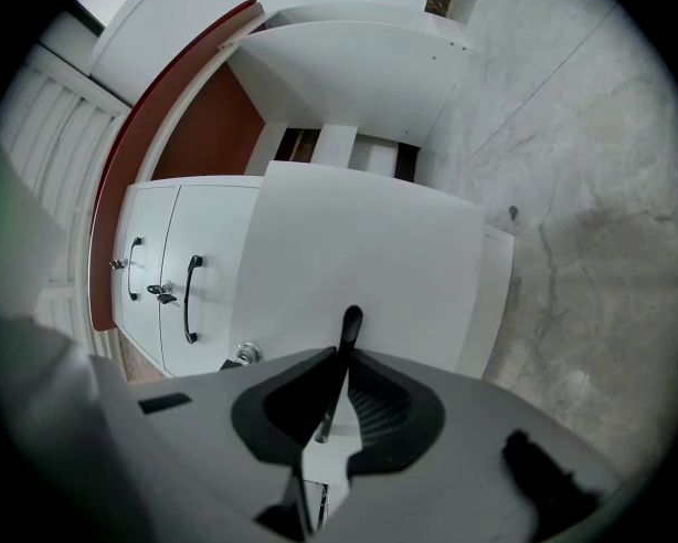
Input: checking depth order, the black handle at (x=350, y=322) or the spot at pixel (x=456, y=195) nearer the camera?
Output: Looks like the black handle at (x=350, y=322).
